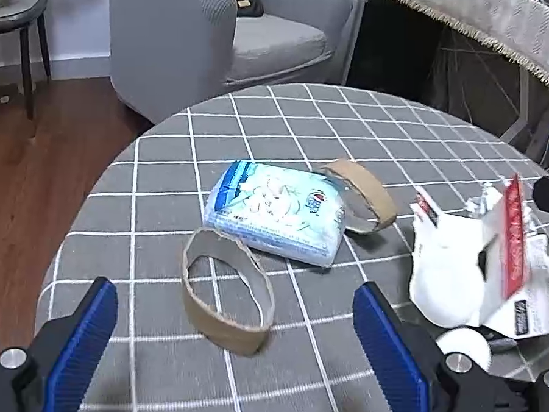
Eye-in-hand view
Operator: if the fingers only open to 7.3 inches, is the blue tissue pack located at <284, 212> too wide for them?
1. Yes
2. No
Robot: 2
Operator: choose one, left or right: which side of the grey armchair located at <180, 44> is the blue tissue pack located at <284, 212> on in the picture?
1. right
2. left
Robot: 1
Operator: in the photo, does the blue tissue pack located at <284, 212> have to go down or up to get to the grey armchair located at <180, 44>?
1. down
2. up
Robot: 2
Operator: In comparison to the blue tissue pack located at <284, 212>, how is the grey armchair located at <180, 44> placed relative to the camera: farther or closer?
1. closer
2. farther
Robot: 2
